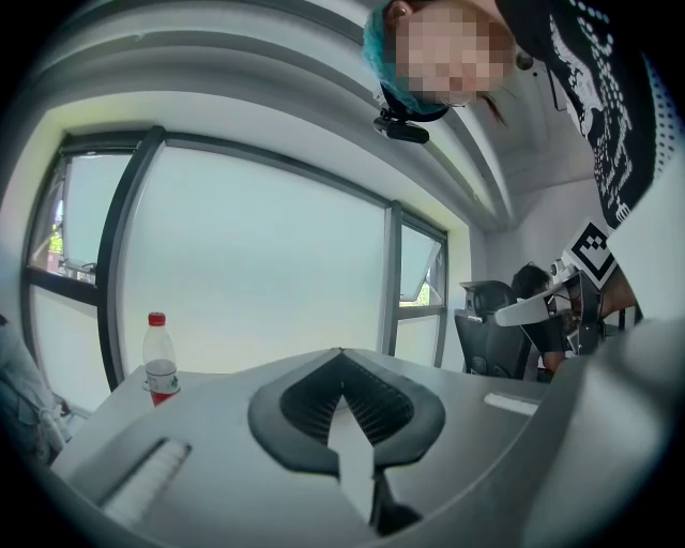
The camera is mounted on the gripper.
Input: What's the camera depth reading for the surface at (435, 243) in cm? Tell me briefly.
Output: Its depth is about 169.8 cm.
Input: Judging from the image, how far is the surface at (468, 264) from the surface at (407, 262) in cm? Tell me briefly.
Output: Around 65.3 cm.
Input: does the surface at (257, 231) sit further than 200 cm away from the lens
Output: No
